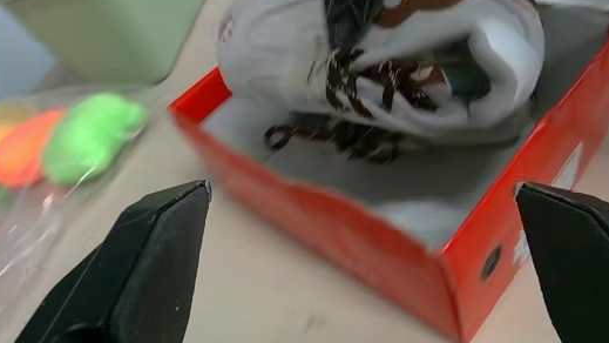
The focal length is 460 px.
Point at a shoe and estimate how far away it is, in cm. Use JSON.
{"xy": [441, 71], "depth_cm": 18.6}
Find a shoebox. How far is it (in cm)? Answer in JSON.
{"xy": [432, 206], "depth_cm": 24.4}
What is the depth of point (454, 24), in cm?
17.5
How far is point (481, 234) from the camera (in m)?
0.162
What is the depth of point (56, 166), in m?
0.386
